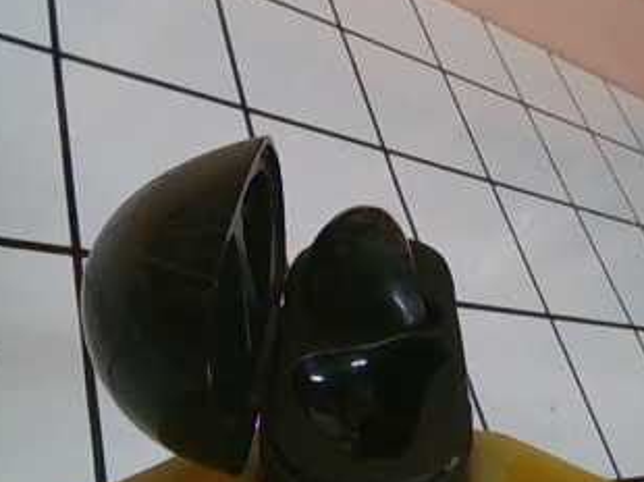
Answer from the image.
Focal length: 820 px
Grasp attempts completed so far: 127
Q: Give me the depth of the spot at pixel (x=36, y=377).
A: 26.8 cm
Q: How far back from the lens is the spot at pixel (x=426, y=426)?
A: 7.7 cm
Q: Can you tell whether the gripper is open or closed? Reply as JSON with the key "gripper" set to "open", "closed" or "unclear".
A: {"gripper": "unclear"}
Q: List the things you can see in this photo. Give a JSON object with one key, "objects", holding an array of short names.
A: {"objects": ["black case with open lid", "glossy black earbuds", "white tiled surface with dark lines", "yellow object at the bottom edge", "pinkish surface at the top right"]}
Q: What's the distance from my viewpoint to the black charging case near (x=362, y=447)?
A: 7.7 cm
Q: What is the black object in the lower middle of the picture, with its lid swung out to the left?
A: It looks like an open earbud charging case with glossy black earbuds inside.
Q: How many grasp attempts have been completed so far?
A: So far, 127 grasp attempts have been completed.
